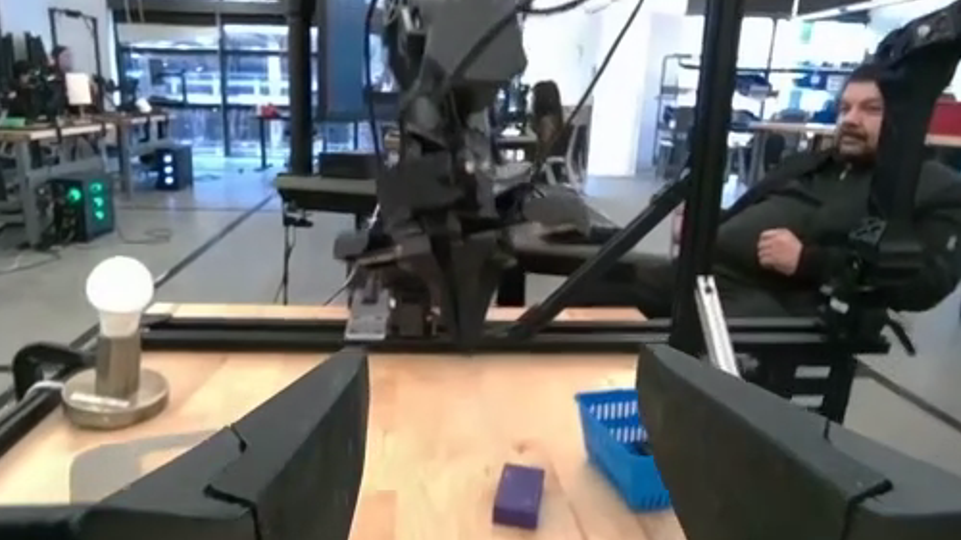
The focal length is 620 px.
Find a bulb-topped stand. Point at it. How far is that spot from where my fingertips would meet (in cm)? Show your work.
Where the fingertips would meet: pixel (500, 367), depth ≈ 11.0 cm
Bulb-topped stand: pixel (116, 394), depth ≈ 61.1 cm
Forward = object depth - fingertip depth = 61.1 - 11.0 = 50.1 cm
Right of the fingertips ≈ -33.3 cm
Down from the fingertips ≈ 11.6 cm
Distance = √(forward² + right² + down²) = √(50.1² + (-33.3)² + 11.6²) = 61.3 cm
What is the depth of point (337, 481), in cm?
8.4
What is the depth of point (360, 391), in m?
0.095
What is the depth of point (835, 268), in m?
0.850
